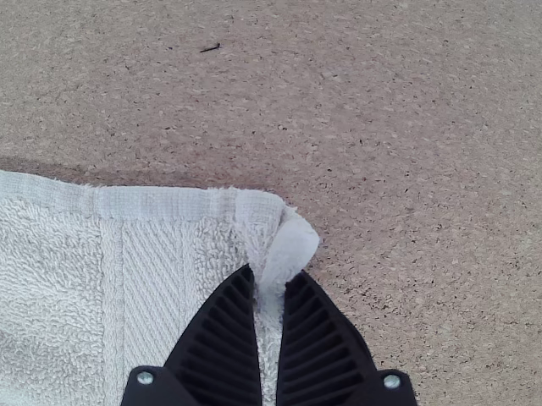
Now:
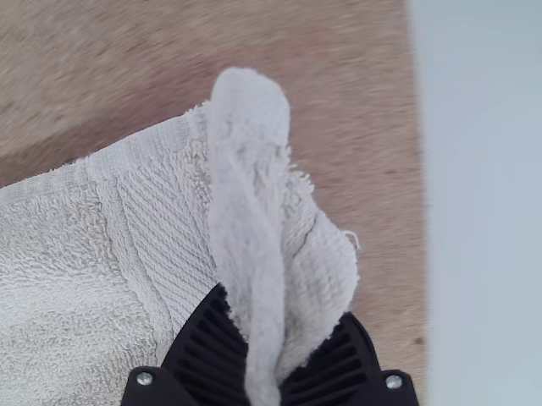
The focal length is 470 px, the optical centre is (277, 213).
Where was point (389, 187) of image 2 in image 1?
out of view
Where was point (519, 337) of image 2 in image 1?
out of view
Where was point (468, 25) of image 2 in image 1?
out of view
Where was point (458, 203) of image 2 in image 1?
out of view
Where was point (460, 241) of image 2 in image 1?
out of view
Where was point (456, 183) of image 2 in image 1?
out of view
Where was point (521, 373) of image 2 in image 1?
out of view
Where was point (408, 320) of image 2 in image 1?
out of view
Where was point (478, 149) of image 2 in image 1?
out of view
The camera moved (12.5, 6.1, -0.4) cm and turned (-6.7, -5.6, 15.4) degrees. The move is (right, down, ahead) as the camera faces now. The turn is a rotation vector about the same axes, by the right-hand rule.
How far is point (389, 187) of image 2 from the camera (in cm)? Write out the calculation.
Same point in image 1: out of view, so can't triangulate
Estimated depth ~ 12.6 cm
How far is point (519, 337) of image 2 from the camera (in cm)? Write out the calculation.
Same point in image 1: out of view, so can't triangulate
Estimated depth ~ 13.1 cm
